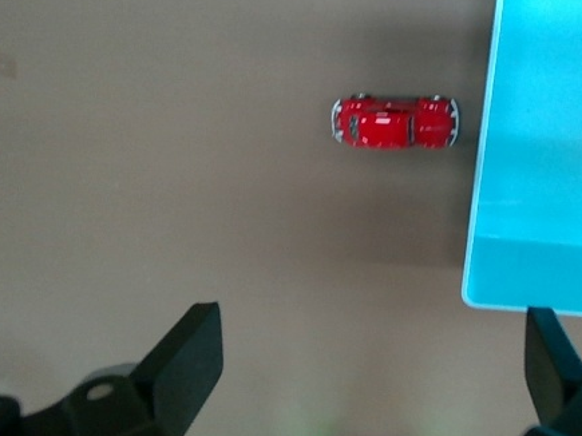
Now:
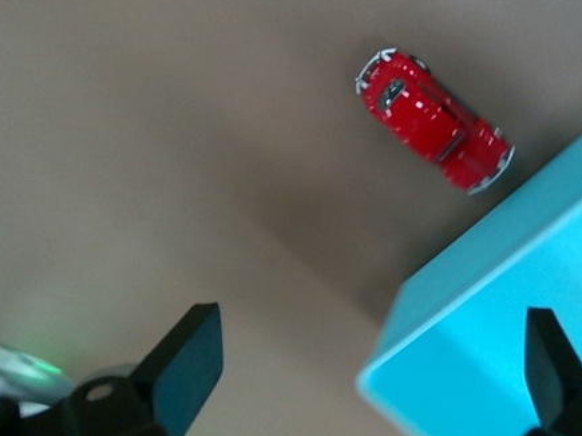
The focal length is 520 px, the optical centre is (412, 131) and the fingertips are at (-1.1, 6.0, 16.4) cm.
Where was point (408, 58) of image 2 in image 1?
[351, 98]
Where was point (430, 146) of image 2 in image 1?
[401, 138]
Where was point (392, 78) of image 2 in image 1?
[349, 117]
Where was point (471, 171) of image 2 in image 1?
[439, 132]
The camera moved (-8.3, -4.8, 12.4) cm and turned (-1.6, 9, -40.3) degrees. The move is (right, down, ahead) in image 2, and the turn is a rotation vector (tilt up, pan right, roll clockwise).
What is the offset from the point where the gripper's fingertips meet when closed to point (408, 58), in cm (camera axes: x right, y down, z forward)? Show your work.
In image 1: (351, 98)
Lens distortion: small
Without the rotation = (351, 98) rotated by (1.6, -9, 40.3) degrees = (315, 23)
Disparity in x = 315 - 408 = -93 px
Pixels from centre = 315 - 412 = -97 px
Depth = (focal length · move right - pixels from centre · move ahead) / disparity = (520 · (-8.3) - (-97) · 12.4) / (-93) = (-4316 - (-1202.8)) / (-93) = -3113.2 / (-93) = 33.5 cm
Right of the camera = (x - centre x) · depth / focal length = (408 - 412) · 33.5 / 520 = -0.3 cm
Down from the camera = (y - centre y) · depth / focal length = (58 - 131) · 33.5 / 520 = -4.7 cm
Offset = (right, down, depth) - fingertips = (-0.3, -4.7, 33.5) - (-1.1, 6.0, 16.4) = (0.8, -10.7, 17.1) cm
Is that point where the fingertips would close? no
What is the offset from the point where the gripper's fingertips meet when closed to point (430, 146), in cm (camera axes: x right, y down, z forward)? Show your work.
In image 1: (401, 138)
Lens distortion: small
Without the rotation = (401, 138) rotated by (1.6, -9, 40.3) degrees = (328, 88)
Disparity in x = 328 - 430 = -102 px
Pixels from centre = 328 - 412 = -84 px
Depth = (focal length · move right - pixels from centre · move ahead) / disparity = (520 · (-8.3) - (-84) · 12.4) / (-102) = (-4316 - (-1041.6)) / (-102) = -3274.4 / (-102) = 32.1 cm
Right of the camera = (x - centre x) · depth / focal length = (430 - 412) · 32.1 / 520 = 1.1 cm
Down from the camera = (y - centre y) · depth / focal length = (146 - 131) · 32.1 / 520 = 0.9 cm
Offset = (right, down, depth) - fingertips = (1.1, 0.9, 32.1) - (-1.1, 6.0, 16.4) = (2.2, -5.1, 15.7) cm
Is that point where the fingertips would close? no
